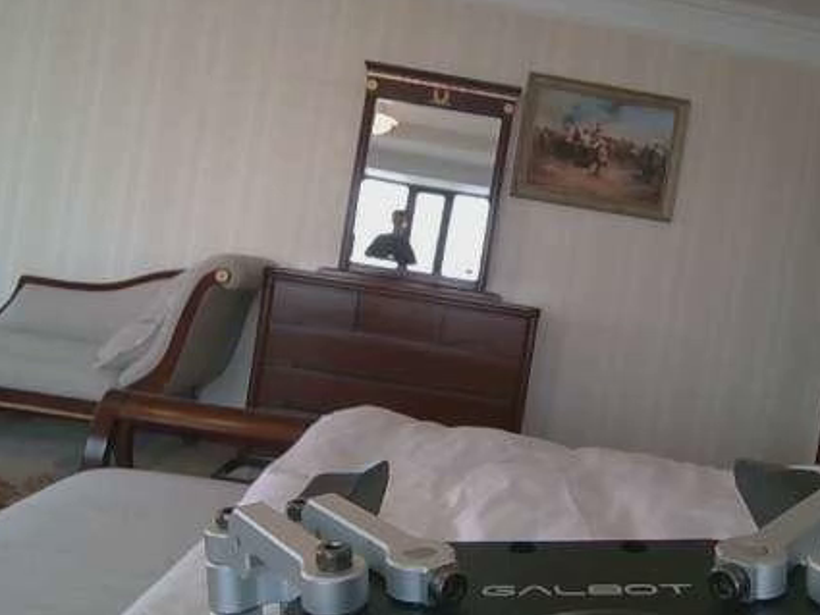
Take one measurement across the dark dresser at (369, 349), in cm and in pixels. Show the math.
Actual size ≈ 113.9 cm
Opposite edges: (256, 334), (528, 371)
Size in pixels = sqrt((528 - 256)^2 + (371 - 334)^2) = 275 px
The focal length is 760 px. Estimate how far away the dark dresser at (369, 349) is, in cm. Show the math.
Depth = focal length * actual size / size in pixels = 760 * 113.9 / 275 = 314.8 cm
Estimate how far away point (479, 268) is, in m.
3.67
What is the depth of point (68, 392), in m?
2.84
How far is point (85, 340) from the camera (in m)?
3.35
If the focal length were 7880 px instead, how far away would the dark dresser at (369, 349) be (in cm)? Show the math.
Depth = focal length * actual size / size in pixels = 7880 * 113.9 / 275 = 3263.8 cm
